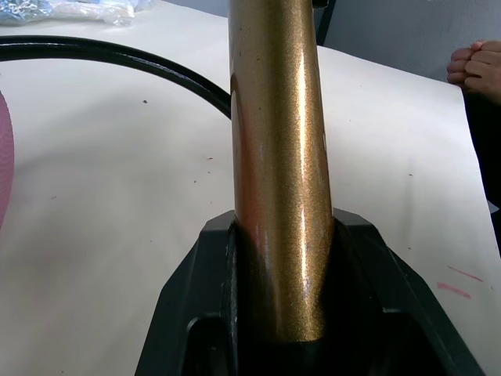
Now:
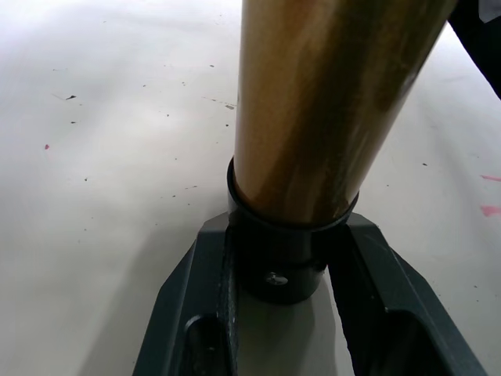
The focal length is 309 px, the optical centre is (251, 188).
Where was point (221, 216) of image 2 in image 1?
on the gripper
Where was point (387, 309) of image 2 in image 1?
on the gripper
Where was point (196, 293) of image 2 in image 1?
on the gripper
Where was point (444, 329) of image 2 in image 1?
on the gripper
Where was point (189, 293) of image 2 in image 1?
on the gripper
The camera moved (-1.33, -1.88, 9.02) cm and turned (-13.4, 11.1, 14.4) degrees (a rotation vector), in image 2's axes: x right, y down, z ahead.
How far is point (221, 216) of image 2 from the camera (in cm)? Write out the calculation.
Match in image 1: it moves with the camera, so can't triangulate
Estimated depth ≈ 8.2 cm
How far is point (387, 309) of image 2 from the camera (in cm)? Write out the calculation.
Match in image 1: it moves with the camera, so can't triangulate
Estimated depth ≈ 5.9 cm
